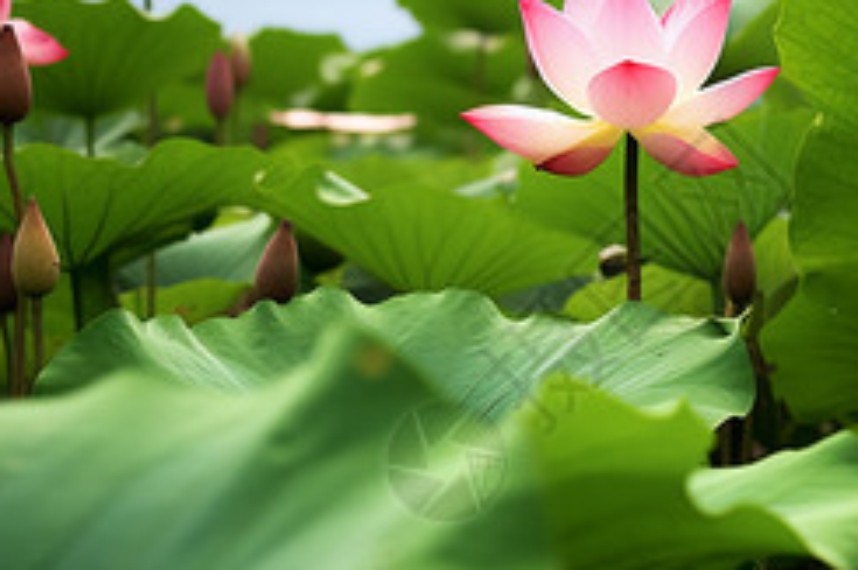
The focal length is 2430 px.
the unopened lotus bud located at x=33, y=257 overall length: 0.07 meters
